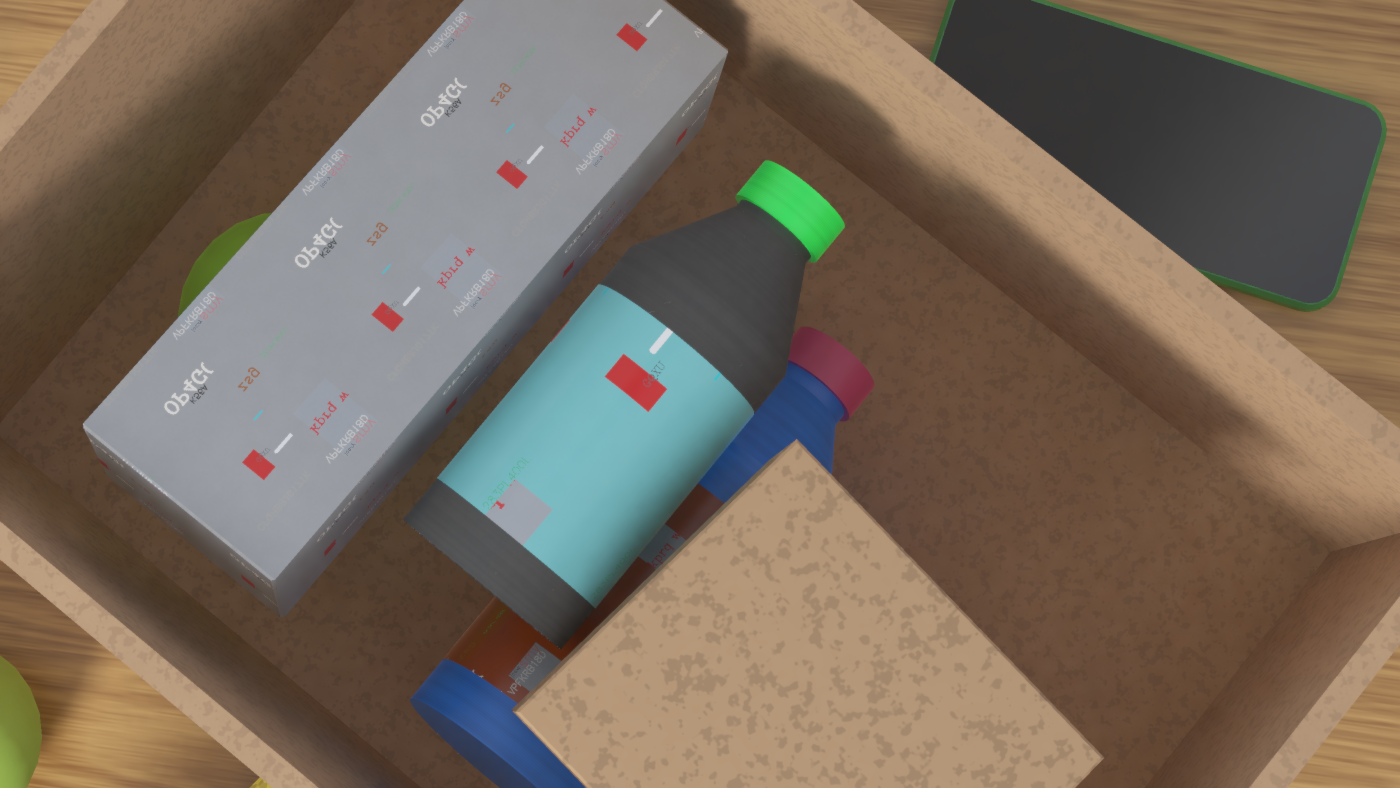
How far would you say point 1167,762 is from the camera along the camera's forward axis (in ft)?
2.828

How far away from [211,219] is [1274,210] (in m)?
0.350

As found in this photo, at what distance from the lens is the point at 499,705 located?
77.3cm

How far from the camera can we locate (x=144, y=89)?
0.791 metres

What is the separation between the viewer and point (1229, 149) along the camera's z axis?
885 millimetres

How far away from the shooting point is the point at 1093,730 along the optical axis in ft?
2.853

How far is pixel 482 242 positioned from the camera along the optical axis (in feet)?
2.501

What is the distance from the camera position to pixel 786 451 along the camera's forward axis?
28.21 inches

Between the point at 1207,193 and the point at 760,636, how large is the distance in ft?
0.864

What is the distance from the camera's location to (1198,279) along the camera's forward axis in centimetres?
71.7

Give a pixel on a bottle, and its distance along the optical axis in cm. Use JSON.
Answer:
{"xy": [629, 406], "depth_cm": 73.9}

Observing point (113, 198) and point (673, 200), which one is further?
point (673, 200)

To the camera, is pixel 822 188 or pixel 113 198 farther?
pixel 822 188

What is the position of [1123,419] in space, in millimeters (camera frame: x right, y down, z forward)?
(138, 8, 881)

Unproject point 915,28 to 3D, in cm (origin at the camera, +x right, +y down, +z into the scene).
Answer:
(7.2, -12.2, 90.1)

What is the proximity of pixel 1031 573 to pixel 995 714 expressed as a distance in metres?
0.167

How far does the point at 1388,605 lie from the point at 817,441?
0.185m
